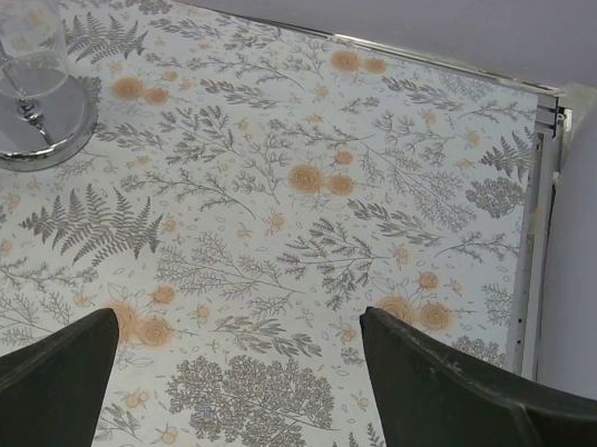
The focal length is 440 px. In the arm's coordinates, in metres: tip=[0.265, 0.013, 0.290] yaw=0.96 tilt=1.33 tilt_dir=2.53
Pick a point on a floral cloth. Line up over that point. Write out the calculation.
Floral cloth: pixel (276, 181)
Where the gripper would land: (240, 416)
Offset right in the image ≈ 0.042 m
Offset up in the image ≈ 0.256 m
Image right, in the arm's axes = (cos(yaw), sin(yaw)) = (cos(0.96), sin(0.96)) = (0.574, 0.819)
Image up, in the arm's axes = (-sin(yaw), cos(yaw)) = (-0.819, 0.574)
Move = offset right × image right + offset up × image up = 0.042 × (0.574, 0.819) + 0.256 × (-0.819, 0.574) = (-0.186, 0.181) m
Goal = tip + move = (0.265, 0.013) + (-0.186, 0.181) = (0.079, 0.194) m
Length of the move = √((-0.186)² + 0.181²) = 0.260 m
Lined up before the move (within 0.02 m)? 0.260 ≥ 0.02, so no
